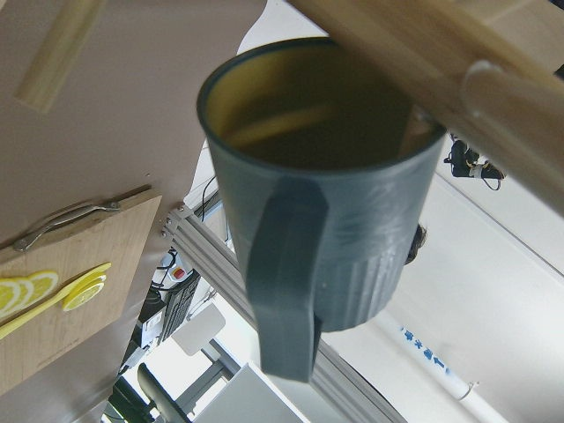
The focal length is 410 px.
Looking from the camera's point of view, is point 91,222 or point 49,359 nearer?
point 91,222

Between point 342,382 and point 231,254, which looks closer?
point 342,382

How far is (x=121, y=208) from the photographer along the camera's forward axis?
48.4cm

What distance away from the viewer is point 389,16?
0.103 metres

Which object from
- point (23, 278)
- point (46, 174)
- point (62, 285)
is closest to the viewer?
point (46, 174)

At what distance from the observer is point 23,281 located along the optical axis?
413 millimetres

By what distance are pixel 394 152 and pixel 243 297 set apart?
0.466 meters

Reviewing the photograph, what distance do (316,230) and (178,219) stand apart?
0.534 metres

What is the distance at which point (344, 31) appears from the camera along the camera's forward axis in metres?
0.110

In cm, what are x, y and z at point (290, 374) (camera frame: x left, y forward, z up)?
(-0.2, 11.8, -4.6)

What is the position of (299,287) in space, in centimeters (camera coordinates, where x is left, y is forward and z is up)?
(-0.4, 9.6, -1.7)

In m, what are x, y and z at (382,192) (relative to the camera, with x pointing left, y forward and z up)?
(-0.025, 0.105, 0.005)

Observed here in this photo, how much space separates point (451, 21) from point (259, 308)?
0.084 metres

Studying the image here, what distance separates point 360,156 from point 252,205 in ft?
0.212

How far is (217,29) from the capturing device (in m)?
0.406

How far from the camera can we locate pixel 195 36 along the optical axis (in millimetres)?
389

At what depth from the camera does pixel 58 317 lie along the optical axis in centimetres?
54.9

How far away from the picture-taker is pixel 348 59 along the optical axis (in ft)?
0.470

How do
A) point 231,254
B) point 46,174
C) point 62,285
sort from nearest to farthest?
point 46,174
point 62,285
point 231,254

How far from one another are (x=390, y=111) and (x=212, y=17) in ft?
1.003

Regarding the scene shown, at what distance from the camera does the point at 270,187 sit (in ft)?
0.341

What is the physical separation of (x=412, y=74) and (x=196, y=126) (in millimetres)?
430

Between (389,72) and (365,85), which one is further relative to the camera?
(365,85)
